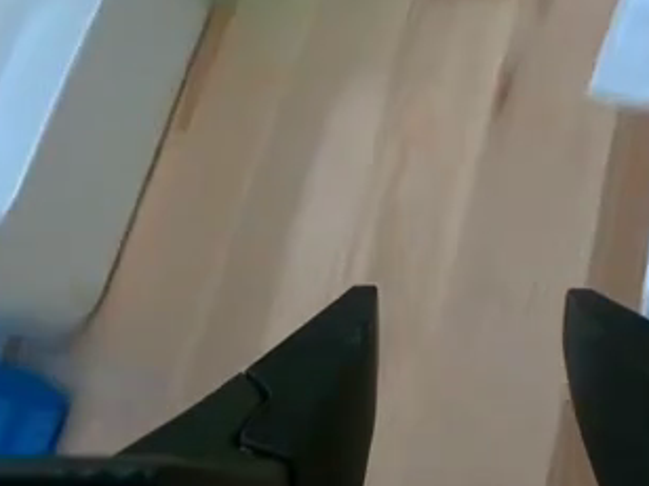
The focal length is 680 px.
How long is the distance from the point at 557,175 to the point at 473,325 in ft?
0.188

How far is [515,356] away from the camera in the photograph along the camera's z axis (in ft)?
0.682

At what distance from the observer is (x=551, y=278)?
0.210 m

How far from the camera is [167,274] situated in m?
0.285

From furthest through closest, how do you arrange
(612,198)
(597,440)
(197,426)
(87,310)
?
(87,310) > (612,198) > (597,440) > (197,426)

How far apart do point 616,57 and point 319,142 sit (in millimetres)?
116

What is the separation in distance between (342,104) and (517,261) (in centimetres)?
10.0

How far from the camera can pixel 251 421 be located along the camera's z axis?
6.7 cm

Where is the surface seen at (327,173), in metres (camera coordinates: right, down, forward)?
(0.002, -0.027, 0.264)

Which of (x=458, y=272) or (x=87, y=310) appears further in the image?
(x=87, y=310)

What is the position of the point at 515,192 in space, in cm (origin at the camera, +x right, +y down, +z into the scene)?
(6.5, -1.7, 22.5)

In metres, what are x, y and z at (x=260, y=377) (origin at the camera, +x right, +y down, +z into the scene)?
(-0.007, 0.015, 0.077)

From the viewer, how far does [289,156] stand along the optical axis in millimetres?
276

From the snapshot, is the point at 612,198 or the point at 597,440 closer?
the point at 597,440

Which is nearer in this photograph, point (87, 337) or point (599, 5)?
point (599, 5)

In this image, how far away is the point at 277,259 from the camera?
262mm

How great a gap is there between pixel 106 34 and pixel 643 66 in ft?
0.660

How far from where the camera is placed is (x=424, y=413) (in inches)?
8.49

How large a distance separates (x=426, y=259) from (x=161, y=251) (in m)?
0.117

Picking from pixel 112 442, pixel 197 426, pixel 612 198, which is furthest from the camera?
pixel 112 442

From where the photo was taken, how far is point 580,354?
93 mm

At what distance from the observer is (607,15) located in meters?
0.230

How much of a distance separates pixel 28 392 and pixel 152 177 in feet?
0.324
